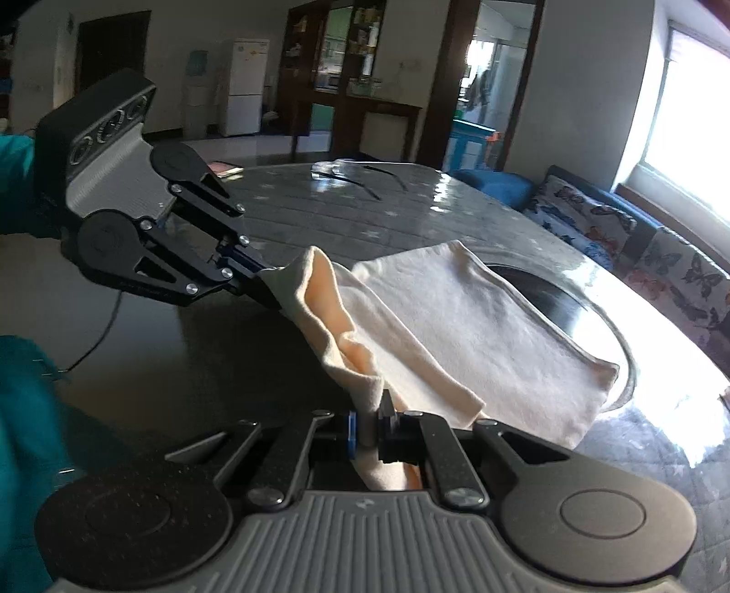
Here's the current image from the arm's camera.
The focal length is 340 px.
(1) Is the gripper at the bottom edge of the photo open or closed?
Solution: It is closed on fabric.
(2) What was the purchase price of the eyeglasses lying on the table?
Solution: The photo cannot show that.
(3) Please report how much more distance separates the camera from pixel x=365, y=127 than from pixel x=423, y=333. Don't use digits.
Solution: two hundred sixty-three centimetres
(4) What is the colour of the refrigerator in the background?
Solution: The refrigerator is white.
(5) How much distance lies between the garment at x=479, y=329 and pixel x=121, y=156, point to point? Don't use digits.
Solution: thirty-five centimetres
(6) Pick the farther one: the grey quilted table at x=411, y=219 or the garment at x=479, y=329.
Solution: the grey quilted table
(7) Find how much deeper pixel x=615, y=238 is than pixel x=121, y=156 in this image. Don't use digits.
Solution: one hundred twenty-three centimetres
